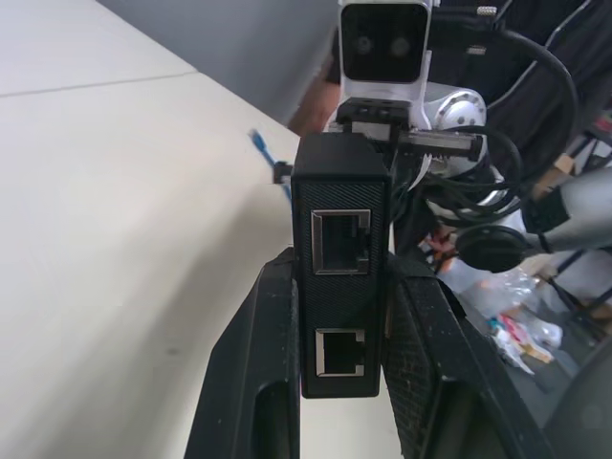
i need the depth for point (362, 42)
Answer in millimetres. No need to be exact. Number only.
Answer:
171
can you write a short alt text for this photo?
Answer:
a gripper holds a small black box with ports over a white table, with another robot arm and cables behind it.
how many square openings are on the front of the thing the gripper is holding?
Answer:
two
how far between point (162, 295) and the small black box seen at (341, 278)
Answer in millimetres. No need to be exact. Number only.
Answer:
181
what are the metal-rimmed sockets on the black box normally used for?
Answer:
plugging in network cables
